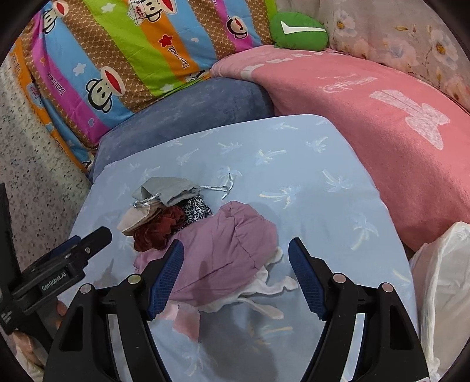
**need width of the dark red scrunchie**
~1.3 inches

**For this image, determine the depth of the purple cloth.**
~6.0 inches

